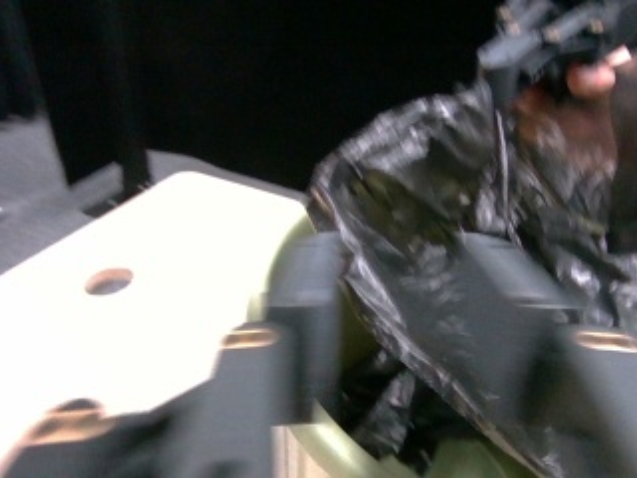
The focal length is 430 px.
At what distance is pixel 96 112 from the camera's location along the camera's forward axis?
1.51 meters

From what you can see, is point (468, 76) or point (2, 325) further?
point (468, 76)

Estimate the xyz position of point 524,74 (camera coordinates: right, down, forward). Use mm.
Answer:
(99, -79, 199)

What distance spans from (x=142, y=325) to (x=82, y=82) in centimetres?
129.4

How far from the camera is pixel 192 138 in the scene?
5.626ft

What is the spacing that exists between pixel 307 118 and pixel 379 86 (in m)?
0.28

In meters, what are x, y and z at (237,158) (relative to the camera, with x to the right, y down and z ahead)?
(-0.302, -0.308, 1.685)

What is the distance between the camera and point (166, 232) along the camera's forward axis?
20.95 inches

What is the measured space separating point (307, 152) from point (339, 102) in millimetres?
224

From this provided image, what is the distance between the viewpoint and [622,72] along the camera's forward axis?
0.685 feet

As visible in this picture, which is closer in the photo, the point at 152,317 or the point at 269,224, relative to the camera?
the point at 152,317

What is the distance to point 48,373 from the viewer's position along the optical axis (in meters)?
0.36

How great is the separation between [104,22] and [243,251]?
3.948ft

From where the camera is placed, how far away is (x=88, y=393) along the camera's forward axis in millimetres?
347

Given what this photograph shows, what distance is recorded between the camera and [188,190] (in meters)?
0.62

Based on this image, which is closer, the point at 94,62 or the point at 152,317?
the point at 152,317

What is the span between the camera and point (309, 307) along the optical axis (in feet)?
0.26

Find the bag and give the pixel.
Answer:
(554, 218)
